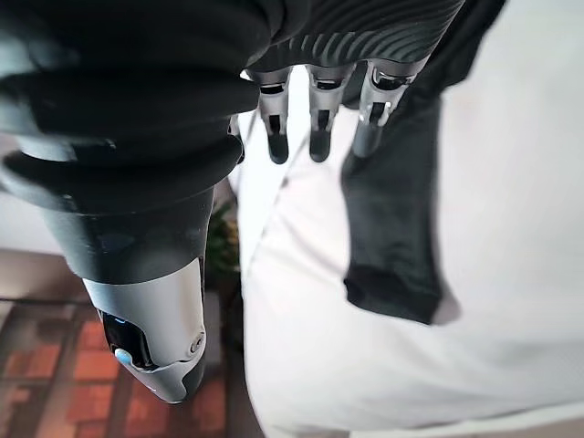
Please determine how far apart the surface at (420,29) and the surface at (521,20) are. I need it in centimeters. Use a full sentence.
Measured point to point, the surface at (420,29) and the surface at (521,20) are 25.1 centimeters apart.
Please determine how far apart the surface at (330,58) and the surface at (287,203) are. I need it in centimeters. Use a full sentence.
Measured point to point, the surface at (330,58) and the surface at (287,203) are 48.5 centimeters apart.
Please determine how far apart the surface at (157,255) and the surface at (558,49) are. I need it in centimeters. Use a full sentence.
Measured point to point, the surface at (157,255) and the surface at (558,49) are 31.1 centimeters apart.
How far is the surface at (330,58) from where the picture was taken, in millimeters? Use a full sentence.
In this image, the depth of the surface at (330,58) is roughly 93 millimeters.
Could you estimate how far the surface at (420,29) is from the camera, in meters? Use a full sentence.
Relative to the camera, the surface at (420,29) sits at a depth of 0.082 meters.
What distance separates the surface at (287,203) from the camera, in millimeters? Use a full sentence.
The z-distance from the camera to the surface at (287,203) is 578 millimeters.
